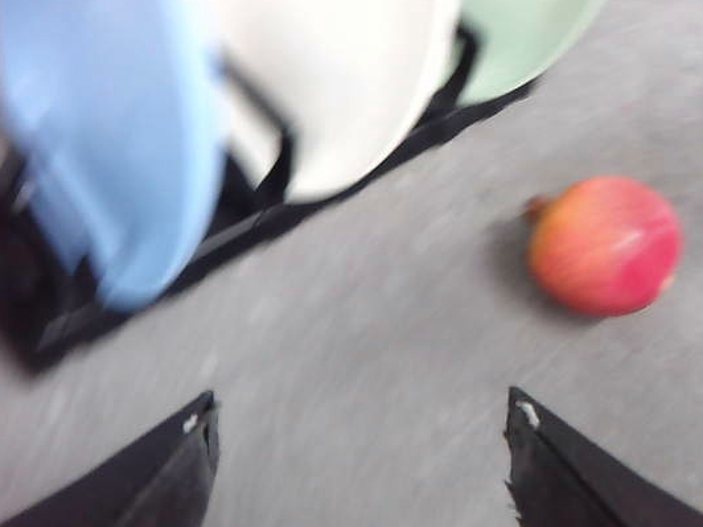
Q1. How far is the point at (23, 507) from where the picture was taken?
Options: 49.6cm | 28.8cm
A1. 28.8cm

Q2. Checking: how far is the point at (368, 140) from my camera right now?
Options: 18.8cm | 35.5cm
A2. 35.5cm

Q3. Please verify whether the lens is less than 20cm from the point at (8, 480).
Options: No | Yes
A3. No

